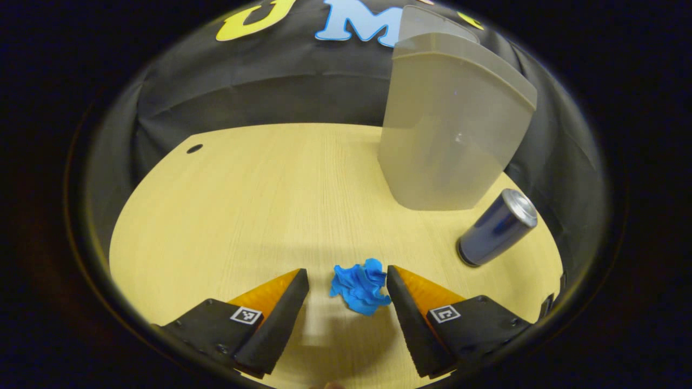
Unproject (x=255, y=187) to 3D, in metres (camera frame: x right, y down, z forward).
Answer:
(-0.162, -0.023, 0.285)

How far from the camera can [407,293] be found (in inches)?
3.94

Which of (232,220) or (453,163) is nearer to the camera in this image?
(453,163)

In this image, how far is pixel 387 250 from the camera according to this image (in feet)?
0.721

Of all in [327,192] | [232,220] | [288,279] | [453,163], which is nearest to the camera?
[288,279]

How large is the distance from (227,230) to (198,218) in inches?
2.95

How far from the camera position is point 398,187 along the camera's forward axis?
0.277m

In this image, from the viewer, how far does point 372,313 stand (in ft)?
0.470

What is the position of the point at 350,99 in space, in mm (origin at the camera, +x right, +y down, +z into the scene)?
(22, -437, 571)

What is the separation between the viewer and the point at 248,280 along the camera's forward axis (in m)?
0.165

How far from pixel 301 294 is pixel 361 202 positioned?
0.190 meters

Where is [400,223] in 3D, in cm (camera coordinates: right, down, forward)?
(8.7, 4.5, 25.6)

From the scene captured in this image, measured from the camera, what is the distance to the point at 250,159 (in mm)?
352

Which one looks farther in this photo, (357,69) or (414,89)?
(357,69)

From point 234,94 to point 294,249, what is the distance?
0.707 metres

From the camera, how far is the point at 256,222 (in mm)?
231

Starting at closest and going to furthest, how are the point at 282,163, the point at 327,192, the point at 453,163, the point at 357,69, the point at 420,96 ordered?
the point at 420,96, the point at 453,163, the point at 327,192, the point at 282,163, the point at 357,69

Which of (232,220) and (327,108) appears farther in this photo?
(327,108)

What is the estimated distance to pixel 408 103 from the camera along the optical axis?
193 mm

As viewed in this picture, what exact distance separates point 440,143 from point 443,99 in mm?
62

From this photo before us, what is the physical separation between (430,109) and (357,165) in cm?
22.3

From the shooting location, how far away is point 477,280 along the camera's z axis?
180mm

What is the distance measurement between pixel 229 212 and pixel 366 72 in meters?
0.677
